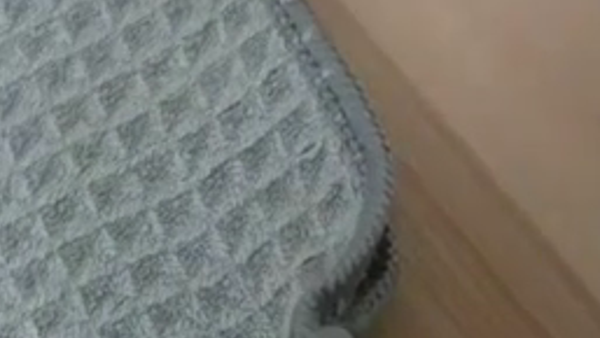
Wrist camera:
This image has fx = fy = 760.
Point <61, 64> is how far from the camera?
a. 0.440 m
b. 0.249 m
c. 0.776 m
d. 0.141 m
d. 0.141 m

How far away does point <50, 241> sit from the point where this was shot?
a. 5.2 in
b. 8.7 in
a. 5.2 in

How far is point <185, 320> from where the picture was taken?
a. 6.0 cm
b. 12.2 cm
b. 12.2 cm

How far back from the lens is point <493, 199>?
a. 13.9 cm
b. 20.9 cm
a. 13.9 cm

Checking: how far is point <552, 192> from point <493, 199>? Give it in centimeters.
1.0 cm

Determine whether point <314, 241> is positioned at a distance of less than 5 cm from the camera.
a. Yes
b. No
b. No

